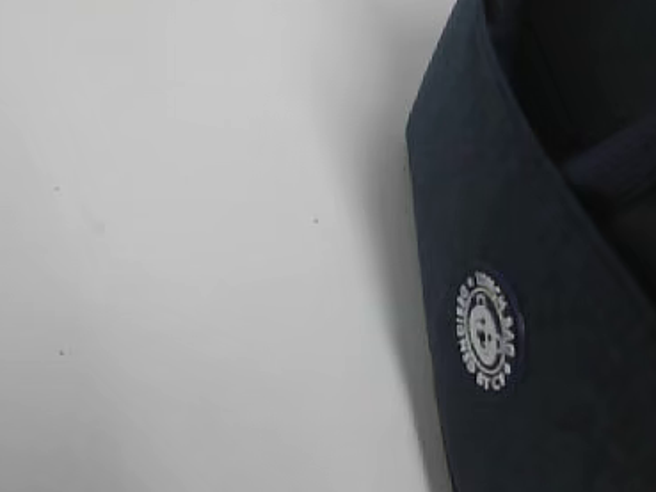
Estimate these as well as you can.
### Find a round white badge. Give the pixel, then the depth in m.
484,329, 0.265 m

### The spot at pixel 120,20 vs the spot at pixel 256,327: is the first one farther from the camera?
Yes

